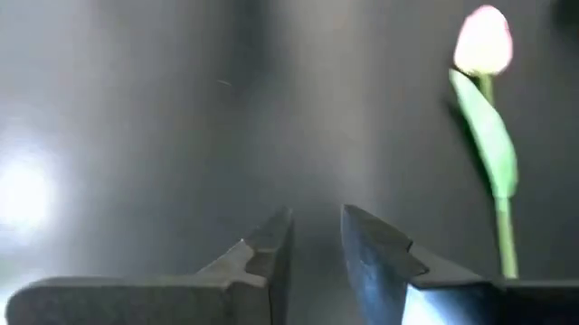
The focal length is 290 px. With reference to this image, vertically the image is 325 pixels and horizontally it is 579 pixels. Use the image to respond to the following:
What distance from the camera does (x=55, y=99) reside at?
28.9 cm

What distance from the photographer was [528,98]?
23.5cm

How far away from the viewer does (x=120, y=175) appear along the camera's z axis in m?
0.266

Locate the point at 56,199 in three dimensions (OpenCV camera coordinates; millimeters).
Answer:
(-220, 32, 271)

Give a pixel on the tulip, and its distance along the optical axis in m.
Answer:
(485,41), 0.223 m

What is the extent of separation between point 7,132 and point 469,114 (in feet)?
1.408

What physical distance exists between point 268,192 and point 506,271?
18.9 centimetres

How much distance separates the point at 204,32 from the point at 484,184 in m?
0.285

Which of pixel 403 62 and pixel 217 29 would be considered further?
pixel 217 29

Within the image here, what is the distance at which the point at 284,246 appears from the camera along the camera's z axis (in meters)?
0.075

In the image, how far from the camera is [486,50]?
22.2 centimetres

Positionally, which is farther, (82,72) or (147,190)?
(82,72)

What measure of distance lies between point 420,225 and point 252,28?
0.230m

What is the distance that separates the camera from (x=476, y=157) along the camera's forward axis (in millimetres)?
232

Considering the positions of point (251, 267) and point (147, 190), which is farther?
point (147, 190)

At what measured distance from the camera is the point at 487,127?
8.63 inches

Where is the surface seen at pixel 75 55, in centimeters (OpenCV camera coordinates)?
(-22.5, -11.4, 30.0)

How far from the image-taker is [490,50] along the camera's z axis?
0.221 meters
